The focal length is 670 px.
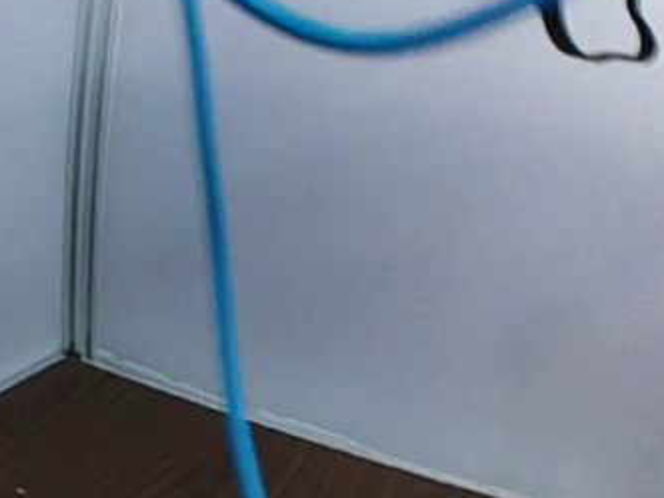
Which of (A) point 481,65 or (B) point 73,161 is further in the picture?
(B) point 73,161

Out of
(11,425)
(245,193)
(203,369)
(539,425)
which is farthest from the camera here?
(203,369)

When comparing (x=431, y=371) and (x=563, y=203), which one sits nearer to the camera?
(x=563, y=203)

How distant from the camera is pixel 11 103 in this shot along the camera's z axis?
59.6 centimetres

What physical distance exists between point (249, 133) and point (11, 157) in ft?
0.782

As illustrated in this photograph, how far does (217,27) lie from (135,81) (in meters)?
0.111

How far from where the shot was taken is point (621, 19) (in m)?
0.521

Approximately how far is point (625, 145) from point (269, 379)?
1.372 ft

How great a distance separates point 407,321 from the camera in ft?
2.065

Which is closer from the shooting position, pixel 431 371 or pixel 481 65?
pixel 481 65

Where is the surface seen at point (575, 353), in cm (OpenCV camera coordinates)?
(22.2, 9.1, 58.3)

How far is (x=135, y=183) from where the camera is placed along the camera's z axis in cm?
70.3

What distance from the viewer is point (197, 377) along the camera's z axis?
72.2 centimetres

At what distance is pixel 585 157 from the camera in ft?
1.811

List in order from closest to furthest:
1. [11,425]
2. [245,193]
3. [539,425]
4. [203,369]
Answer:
1. [11,425]
2. [539,425]
3. [245,193]
4. [203,369]

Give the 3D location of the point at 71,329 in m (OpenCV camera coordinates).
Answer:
(-0.306, 0.091, 0.746)

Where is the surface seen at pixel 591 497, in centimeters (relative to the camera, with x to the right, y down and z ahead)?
(25.9, 23.8, 60.0)

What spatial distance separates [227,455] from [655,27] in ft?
1.740

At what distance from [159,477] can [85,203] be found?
0.332 metres

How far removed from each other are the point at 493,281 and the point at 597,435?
0.180 metres

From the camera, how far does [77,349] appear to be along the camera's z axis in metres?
0.749

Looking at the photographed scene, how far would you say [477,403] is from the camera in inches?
24.44

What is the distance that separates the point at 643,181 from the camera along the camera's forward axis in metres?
0.539
